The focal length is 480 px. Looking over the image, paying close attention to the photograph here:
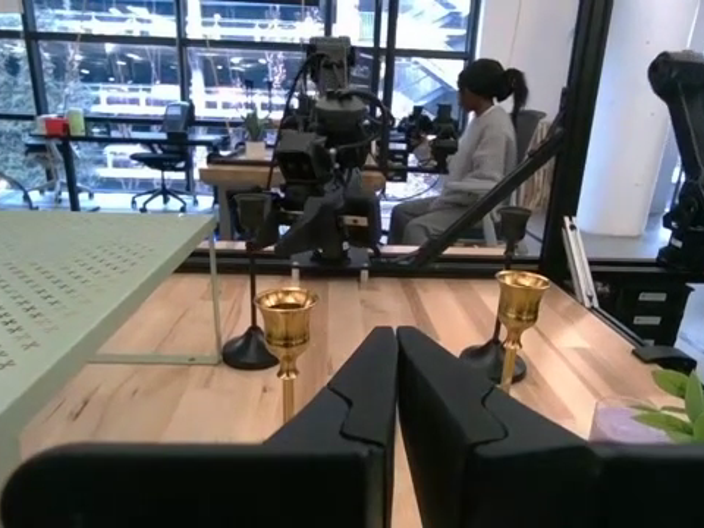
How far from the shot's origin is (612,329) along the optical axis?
607mm

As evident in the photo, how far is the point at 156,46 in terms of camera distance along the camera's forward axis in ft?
10.667

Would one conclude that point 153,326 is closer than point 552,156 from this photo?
Yes

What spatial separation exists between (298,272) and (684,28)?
357.5 cm

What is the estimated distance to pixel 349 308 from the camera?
2.116ft

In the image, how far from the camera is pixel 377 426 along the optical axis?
6.3 cm

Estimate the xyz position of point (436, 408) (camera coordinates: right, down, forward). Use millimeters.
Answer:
(13, 22, 72)

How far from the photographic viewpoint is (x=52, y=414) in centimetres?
40.0

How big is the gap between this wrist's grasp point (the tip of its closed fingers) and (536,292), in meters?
0.199

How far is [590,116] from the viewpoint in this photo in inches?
27.69

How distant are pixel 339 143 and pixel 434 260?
0.977 feet

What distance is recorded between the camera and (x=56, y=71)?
3.303 metres

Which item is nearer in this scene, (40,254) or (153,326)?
(40,254)

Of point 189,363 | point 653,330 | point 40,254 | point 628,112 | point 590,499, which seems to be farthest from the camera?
point 628,112

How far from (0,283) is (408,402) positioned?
0.277m

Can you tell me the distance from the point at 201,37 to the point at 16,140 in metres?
1.554

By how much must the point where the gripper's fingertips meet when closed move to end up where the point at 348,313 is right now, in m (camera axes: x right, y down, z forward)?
(-0.015, 0.045, 0.519)

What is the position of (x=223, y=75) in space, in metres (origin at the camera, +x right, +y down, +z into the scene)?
(-0.886, -1.302, 3.289)

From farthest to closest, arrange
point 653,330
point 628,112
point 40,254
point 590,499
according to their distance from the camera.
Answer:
point 628,112
point 653,330
point 40,254
point 590,499

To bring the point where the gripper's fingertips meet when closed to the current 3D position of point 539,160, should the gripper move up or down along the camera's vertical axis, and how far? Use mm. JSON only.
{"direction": "up", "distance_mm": 178}

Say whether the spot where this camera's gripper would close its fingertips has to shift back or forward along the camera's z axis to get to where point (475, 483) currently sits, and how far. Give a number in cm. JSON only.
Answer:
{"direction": "back", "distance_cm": 5.2}

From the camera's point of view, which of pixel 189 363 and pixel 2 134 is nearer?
pixel 189 363

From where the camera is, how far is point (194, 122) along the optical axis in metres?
3.368

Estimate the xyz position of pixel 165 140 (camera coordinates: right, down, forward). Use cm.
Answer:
(-133.1, -88.2, 338.8)

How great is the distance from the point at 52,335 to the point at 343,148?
40.2cm

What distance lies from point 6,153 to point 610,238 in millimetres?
4440

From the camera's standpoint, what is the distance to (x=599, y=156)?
3.323 metres
